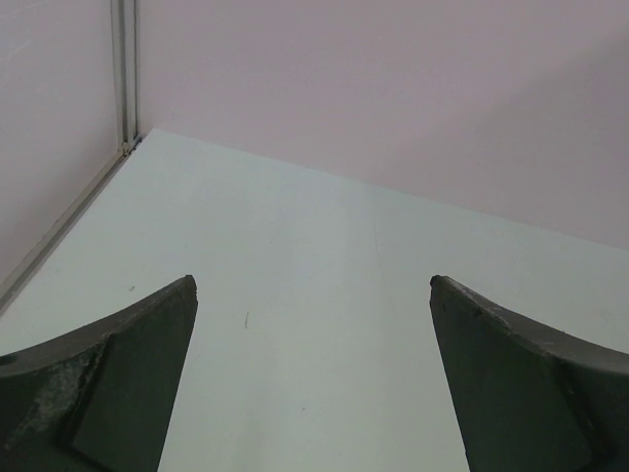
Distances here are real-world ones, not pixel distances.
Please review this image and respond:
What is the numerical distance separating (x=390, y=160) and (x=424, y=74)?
0.160m

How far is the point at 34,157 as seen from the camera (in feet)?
1.562

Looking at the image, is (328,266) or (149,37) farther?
(149,37)

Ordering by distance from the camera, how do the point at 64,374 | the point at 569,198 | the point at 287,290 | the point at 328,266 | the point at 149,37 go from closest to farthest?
1. the point at 64,374
2. the point at 287,290
3. the point at 328,266
4. the point at 149,37
5. the point at 569,198

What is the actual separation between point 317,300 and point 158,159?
1.159ft

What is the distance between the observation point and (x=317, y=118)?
2.292 feet

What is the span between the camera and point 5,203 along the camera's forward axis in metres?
0.445

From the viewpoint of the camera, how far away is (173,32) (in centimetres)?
62.5

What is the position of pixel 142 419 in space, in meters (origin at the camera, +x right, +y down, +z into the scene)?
(-0.045, 0.048, 0.104)

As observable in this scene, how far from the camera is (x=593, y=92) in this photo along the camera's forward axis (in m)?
0.648

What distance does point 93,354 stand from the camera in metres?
0.082

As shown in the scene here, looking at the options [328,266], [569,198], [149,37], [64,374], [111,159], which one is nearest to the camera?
[64,374]

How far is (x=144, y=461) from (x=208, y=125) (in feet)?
2.226

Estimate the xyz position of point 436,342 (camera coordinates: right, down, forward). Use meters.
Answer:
(0.158, 0.137, 0.515)

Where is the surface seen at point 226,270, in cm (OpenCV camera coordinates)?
(-11.1, 4.3, 50.5)

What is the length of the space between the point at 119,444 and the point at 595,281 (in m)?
0.858

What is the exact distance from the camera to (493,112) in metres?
0.676

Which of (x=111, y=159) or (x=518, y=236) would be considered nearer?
(x=111, y=159)

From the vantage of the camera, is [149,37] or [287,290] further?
[149,37]

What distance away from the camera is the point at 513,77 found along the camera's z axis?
63.9 cm

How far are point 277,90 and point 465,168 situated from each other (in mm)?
370

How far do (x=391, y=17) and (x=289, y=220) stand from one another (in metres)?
0.337

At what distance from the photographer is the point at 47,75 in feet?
1.526
